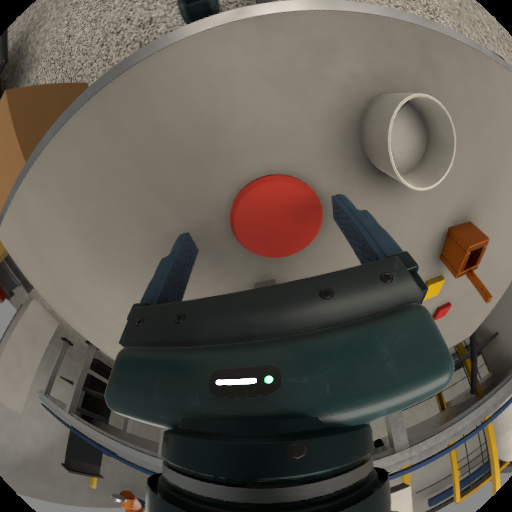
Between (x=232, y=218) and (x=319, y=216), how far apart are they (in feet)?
0.25

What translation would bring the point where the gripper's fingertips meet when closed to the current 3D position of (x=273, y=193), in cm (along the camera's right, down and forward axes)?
(1.1, -2.6, 0.7)

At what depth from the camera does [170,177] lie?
0.506ft

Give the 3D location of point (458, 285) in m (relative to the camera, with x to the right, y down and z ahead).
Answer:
(0.396, 0.058, 0.253)

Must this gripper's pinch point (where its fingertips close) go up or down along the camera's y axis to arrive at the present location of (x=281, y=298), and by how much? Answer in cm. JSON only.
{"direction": "down", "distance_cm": 3.7}

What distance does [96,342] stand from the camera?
15.15 inches

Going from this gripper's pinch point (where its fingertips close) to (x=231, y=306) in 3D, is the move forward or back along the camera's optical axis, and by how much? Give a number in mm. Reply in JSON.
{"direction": "back", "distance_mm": 85}

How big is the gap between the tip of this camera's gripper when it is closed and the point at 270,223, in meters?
0.03

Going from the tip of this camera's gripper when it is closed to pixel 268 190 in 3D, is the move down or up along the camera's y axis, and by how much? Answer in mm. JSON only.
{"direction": "up", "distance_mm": 28}

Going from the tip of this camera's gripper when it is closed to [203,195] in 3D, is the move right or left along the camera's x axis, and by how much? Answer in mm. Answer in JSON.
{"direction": "left", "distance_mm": 48}

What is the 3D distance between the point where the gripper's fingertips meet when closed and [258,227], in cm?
2.6

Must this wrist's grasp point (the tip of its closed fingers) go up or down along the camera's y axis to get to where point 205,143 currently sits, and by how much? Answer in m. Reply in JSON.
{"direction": "up", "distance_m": 0.063}

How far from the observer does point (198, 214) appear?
6.98 inches

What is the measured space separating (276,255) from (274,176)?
77 millimetres

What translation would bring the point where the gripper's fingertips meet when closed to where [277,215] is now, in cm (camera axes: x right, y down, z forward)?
(1.5, -1.0, 1.9)

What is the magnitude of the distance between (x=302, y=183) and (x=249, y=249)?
0.256 ft

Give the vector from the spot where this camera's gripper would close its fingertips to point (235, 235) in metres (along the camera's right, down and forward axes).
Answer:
(-0.022, 0.005, 0.034)

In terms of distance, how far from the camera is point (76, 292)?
0.26 metres

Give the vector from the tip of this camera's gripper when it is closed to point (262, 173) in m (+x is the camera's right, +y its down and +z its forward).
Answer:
(0.002, -0.042, 0.004)

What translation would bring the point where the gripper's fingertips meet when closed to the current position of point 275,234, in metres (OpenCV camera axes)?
(0.014, 0.005, 0.031)
